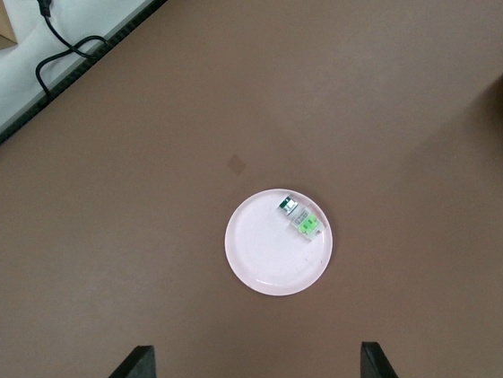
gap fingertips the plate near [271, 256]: 44.7 cm
